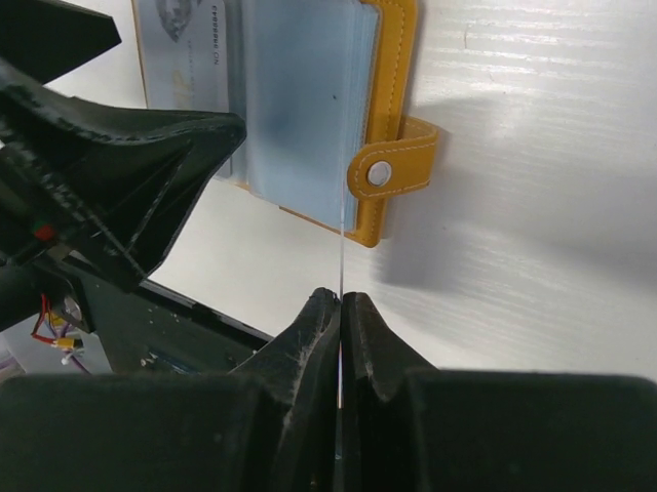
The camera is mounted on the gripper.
Q: Which object, point (311,303) or the credit card at pixel (340,247), has more distance to the camera? Answer in a sentence.
A: That would be the credit card at pixel (340,247).
Q: Depth estimate for point (234,173), please. Round it. Tell me briefly.
A: Close to 24 centimetres.
Q: Judging from the image, how far is the credit card at pixel (340,247) from point (415,121)? Round it. Answer in a sentence.
A: I get 8 centimetres.
Q: I want to know how far point (611,239) is from the camera. Round it. Answer in a sentence.
A: That's 15 centimetres.
Q: distance from camera to point (415,121)? Round it. Tell me briefly.
A: Estimated at 17 centimetres.
